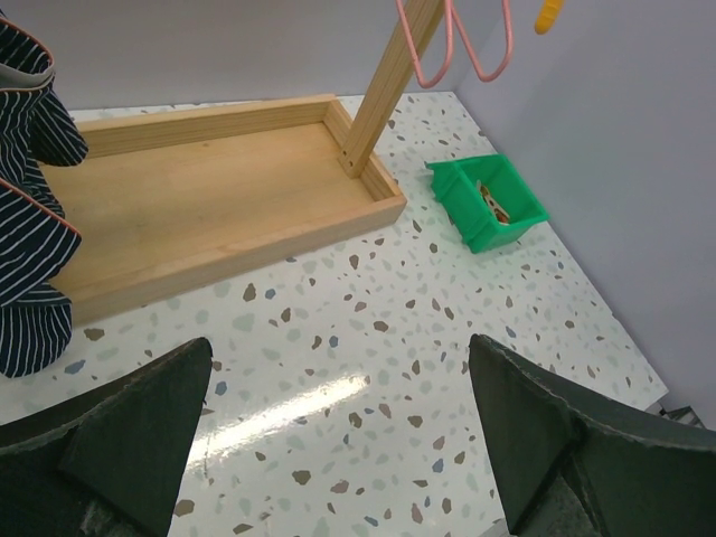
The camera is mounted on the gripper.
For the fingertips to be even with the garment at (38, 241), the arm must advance 0.109 metres.
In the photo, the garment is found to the left of the gripper.
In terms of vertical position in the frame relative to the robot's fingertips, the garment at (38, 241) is further up.
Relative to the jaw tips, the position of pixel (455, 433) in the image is lower.
